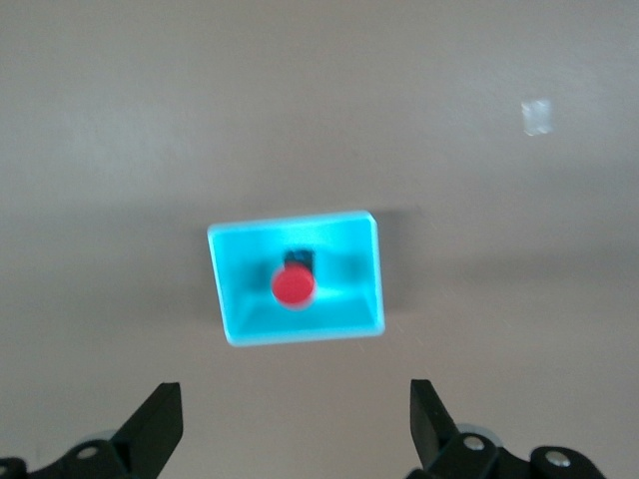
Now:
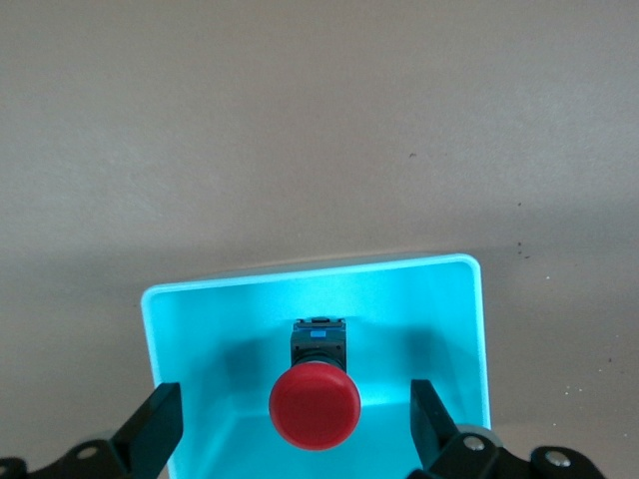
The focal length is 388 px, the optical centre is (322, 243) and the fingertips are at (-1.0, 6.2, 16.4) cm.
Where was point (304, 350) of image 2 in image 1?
[289, 262]
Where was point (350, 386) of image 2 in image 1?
[310, 277]
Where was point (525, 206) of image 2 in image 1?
[421, 185]
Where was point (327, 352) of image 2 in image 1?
[301, 263]
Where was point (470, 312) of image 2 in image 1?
[370, 248]
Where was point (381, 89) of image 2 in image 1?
[337, 112]
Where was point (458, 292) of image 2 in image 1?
[368, 235]
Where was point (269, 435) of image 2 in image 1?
[271, 310]
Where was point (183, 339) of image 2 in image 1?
[227, 259]
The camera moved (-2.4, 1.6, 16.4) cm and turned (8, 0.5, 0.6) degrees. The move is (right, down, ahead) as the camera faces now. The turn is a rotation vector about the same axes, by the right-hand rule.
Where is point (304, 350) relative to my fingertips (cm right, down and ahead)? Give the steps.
Same point in image 1: (289, 262)
Lens distortion: small
Without the rotation = (289, 262) rotated by (-8, -0.5, -0.6) degrees = (285, 317)
Shift in y = 317 - 350 = -33 px
Pixels from centre = 317 - 243 = 74 px
Depth = (focal length * move down - pixels from centre * move ahead) / shift = (388 * 1.6 - 74 * 16.4) / (-33) = (620.8 - 1213.6) / (-33) = -592.8 / (-33) = 18.0 cm
Right of the camera = (x - centre x) * depth / focal length = (304 - 322) * 18.0 / 388 = -0.8 cm
Down from the camera = (y - centre y) * depth / focal length = (350 - 243) * 18.0 / 388 = 5.0 cm
Offset = (right, down, depth) - fingertips = (-0.8, 5.0, 18.0) - (-1.0, 6.2, 16.4) = (0.2, -1.2, 1.6) cm
Between the fingers? maybe
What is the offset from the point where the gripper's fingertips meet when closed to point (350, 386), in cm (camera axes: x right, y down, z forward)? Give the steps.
Same point in image 1: (310, 277)
Lens distortion: small
Without the rotation = (310, 277) rotated by (-8, -0.5, -0.6) degrees = (307, 333)
Shift in y = 333 - 386 = -53 px
Pixels from centre = 333 - 243 = 90 px
Depth = (focal length * move down - pixels from centre * move ahead) / shift = (388 * 1.6 - 90 * 16.4) / (-53) = (620.8 - 1476) / (-53) = -855.2 / (-53) = 16.1 cm
Right of the camera = (x - centre x) * depth / focal length = (350 - 322) * 16.1 / 388 = 1.2 cm
Down from the camera = (y - centre y) * depth / focal length = (386 - 243) * 16.1 / 388 = 5.9 cm
Offset = (right, down, depth) - fingertips = (1.2, 5.9, 16.1) - (-1.0, 6.2, 16.4) = (2.2, -0.3, -0.3) cm
Between the fingers? maybe
